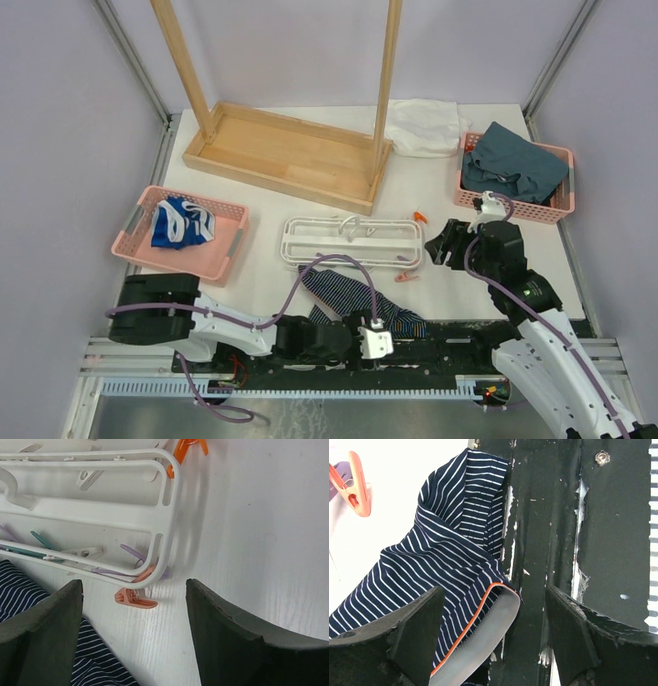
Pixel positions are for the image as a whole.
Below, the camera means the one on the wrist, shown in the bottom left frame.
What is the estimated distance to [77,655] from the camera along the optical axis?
294 millimetres

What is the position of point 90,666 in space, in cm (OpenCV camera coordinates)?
(-8.0, 11.1, 28.7)

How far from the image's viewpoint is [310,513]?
0.257 metres

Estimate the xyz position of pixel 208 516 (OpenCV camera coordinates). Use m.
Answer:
(0.044, -0.047, 0.283)

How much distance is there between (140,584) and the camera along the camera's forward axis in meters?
0.249

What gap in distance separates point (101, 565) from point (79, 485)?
0.376ft

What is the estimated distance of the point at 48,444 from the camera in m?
0.349

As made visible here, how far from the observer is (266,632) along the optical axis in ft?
0.263

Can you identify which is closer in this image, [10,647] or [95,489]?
[10,647]

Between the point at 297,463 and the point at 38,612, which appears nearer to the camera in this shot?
the point at 38,612

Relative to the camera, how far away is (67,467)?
11.97 inches

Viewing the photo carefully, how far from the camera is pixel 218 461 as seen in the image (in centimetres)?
28.3

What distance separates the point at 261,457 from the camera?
10.64 inches

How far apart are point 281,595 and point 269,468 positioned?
11.9cm

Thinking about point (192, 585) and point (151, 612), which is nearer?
point (192, 585)

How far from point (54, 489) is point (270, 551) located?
26.9 centimetres

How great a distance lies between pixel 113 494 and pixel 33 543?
132 millimetres
